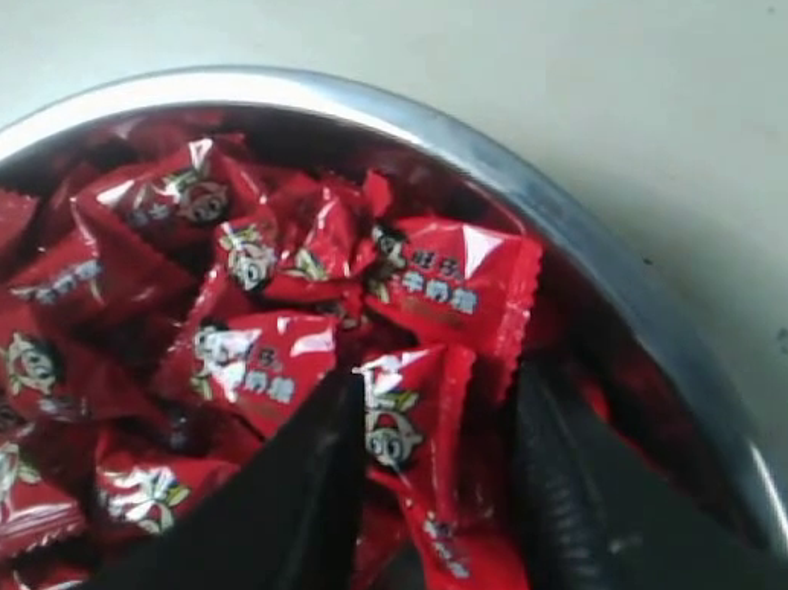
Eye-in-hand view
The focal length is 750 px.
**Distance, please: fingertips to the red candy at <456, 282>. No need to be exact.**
Measured at the fingertips, my distance to the red candy at <456, 282> is 1in.

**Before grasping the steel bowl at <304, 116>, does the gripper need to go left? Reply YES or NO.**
YES

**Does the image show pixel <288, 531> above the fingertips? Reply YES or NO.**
NO.

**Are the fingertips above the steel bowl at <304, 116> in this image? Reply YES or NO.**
NO.

